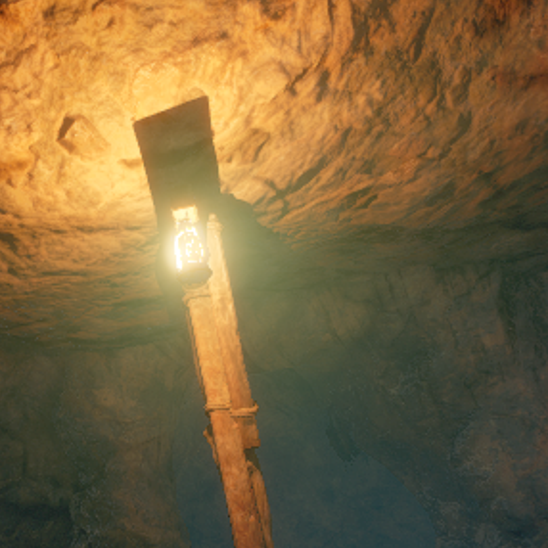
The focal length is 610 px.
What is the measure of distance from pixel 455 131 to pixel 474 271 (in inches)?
163

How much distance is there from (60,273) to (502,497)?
775 cm

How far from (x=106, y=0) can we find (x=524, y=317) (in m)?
8.82

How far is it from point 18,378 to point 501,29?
703 centimetres

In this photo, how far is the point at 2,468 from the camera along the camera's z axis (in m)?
8.53

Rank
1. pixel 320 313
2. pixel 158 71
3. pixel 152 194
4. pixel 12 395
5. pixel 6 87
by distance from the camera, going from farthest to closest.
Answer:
pixel 320 313, pixel 12 395, pixel 152 194, pixel 158 71, pixel 6 87

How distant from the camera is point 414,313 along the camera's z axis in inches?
394

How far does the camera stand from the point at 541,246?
9854mm

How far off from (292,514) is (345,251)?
1134 cm

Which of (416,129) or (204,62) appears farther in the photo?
(416,129)

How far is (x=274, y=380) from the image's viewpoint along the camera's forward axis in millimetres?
13251

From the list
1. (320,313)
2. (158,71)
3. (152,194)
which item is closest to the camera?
(158,71)

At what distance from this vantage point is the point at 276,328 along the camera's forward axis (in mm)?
9522

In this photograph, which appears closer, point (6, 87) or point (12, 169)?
point (6, 87)

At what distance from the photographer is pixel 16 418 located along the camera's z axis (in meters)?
8.52

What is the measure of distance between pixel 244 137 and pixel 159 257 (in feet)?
6.22

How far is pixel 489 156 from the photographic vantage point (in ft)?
20.6

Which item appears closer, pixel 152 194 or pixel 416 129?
pixel 152 194

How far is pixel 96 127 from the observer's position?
172 inches

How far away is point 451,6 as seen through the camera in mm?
5122

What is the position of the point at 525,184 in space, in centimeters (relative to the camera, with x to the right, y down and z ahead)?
(236, -79, 686)

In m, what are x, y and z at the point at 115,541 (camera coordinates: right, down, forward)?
(-2.21, 3.76, 7.93)

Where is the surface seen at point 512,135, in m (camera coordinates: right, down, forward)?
(1.97, -1.13, 6.12)
